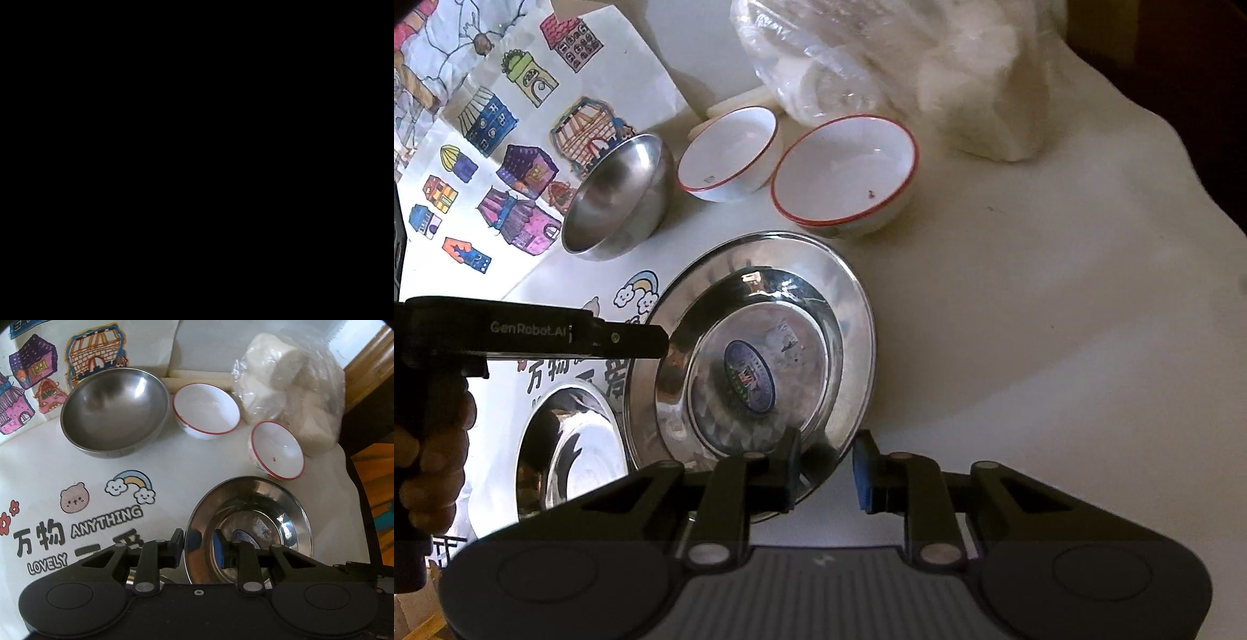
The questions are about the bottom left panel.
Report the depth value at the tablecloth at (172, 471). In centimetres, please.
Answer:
21.7 cm.
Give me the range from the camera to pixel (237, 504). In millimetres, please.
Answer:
193 mm.
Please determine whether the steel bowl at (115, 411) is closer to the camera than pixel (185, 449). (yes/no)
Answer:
Yes.
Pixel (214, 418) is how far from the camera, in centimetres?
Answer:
24.4 cm.
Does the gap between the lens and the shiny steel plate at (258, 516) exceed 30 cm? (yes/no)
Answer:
No.
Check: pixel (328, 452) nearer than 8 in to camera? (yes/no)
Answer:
No.
